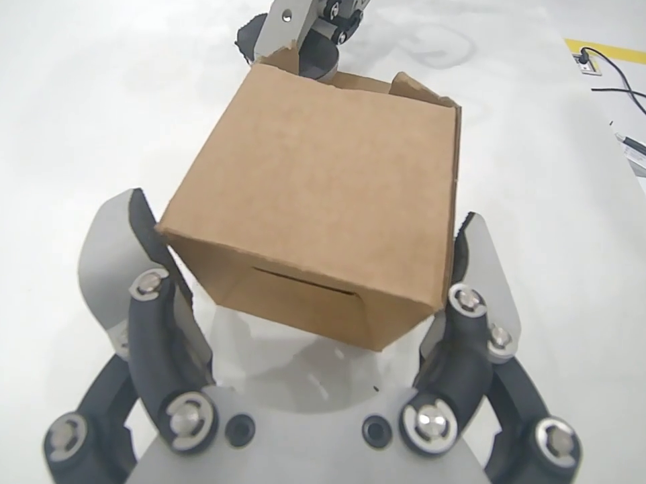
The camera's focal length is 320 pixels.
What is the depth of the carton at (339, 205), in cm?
9.5
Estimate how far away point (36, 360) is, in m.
0.14
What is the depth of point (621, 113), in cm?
108.7
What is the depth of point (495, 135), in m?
0.23
